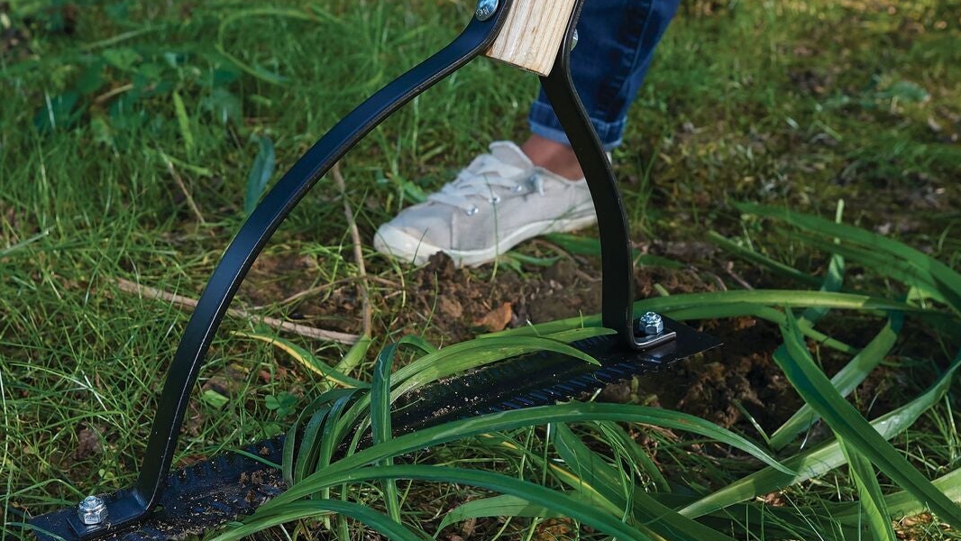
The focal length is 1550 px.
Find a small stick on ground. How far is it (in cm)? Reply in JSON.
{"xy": [239, 313], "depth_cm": 98.8}
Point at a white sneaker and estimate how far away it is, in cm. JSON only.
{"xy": [488, 210], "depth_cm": 108.6}
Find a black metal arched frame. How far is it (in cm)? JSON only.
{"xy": [248, 242], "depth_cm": 76.4}
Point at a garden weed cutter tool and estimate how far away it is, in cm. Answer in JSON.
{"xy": [507, 37], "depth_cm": 78.7}
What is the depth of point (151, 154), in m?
1.147
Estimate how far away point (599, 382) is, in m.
0.886
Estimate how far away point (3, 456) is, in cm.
84.9
